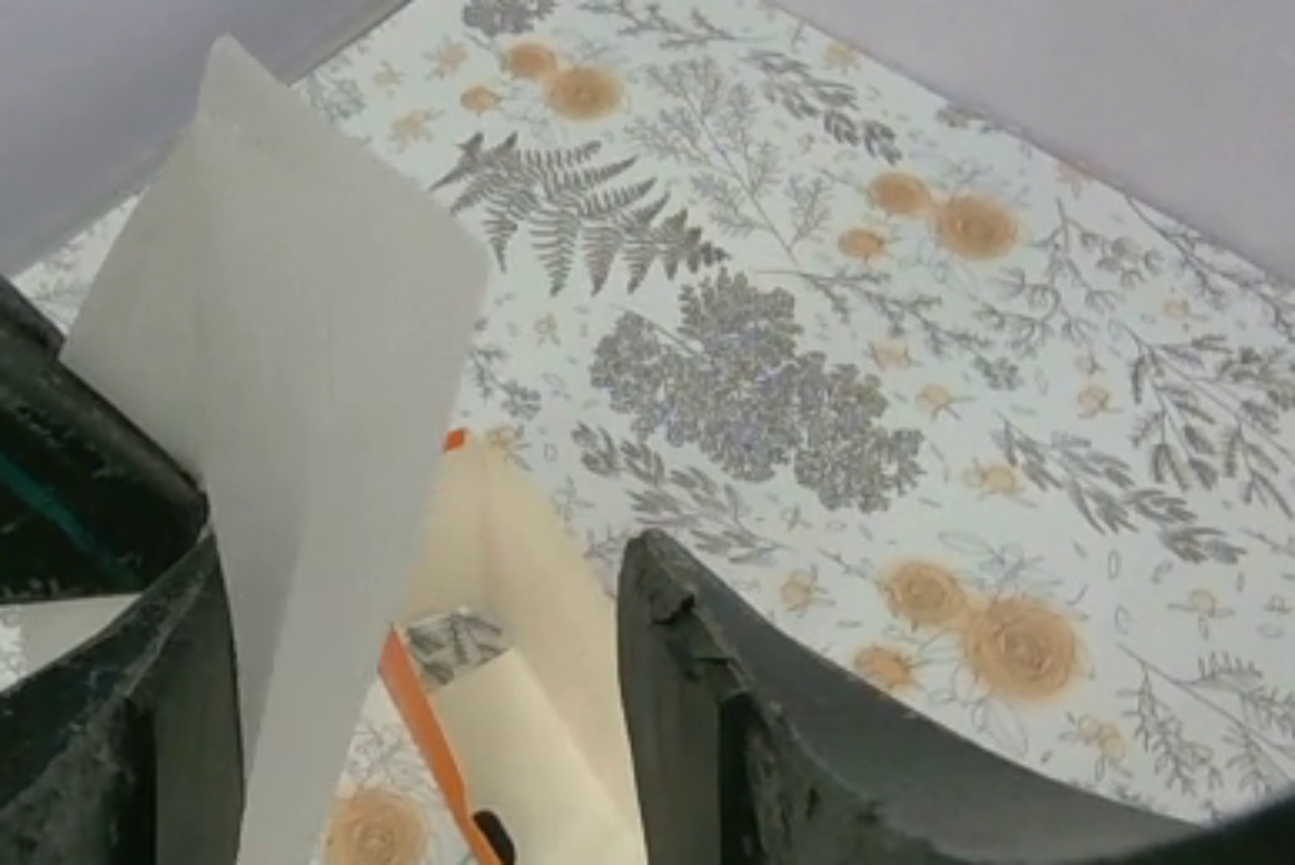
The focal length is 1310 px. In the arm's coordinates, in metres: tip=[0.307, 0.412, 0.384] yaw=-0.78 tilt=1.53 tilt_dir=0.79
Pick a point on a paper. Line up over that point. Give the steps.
Paper: at (278, 312)
Where the gripper would land: (436, 563)
Gap right in the image ≈ -0.013 m
Gap up in the image ≈ 0.010 m
Image right, in the arm's axes = (cos(yaw), sin(yaw)) = (cos(-0.78), sin(-0.78)) = (0.711, -0.703)
Image up, in the arm's axes = (-sin(yaw), cos(yaw)) = (0.703, 0.711)
Move = gap right × image right + gap up × image up = -0.013 × (0.711, -0.703) + 0.010 × (0.703, 0.711) = (-0.002, 0.016) m
New position = tip + move = (0.307, 0.412) + (-0.002, 0.016) = (0.305, 0.428) m
Distance to move = √((-0.002)² + 0.016²) = 0.016 m
Lined up before moving (within 0.02 m)? 0.016 < 0.02, so yes
